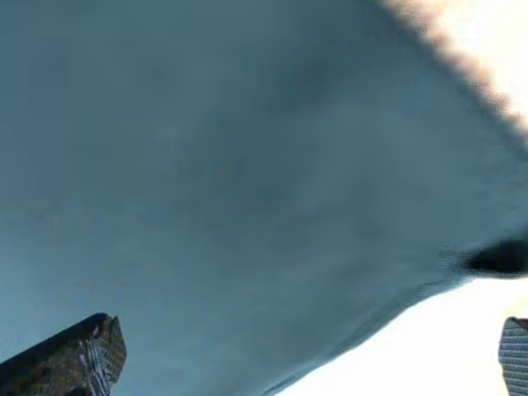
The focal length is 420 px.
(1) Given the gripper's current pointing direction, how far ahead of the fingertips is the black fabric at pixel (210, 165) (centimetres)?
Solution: Approx. 6 centimetres
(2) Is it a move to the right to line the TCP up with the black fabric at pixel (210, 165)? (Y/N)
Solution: N
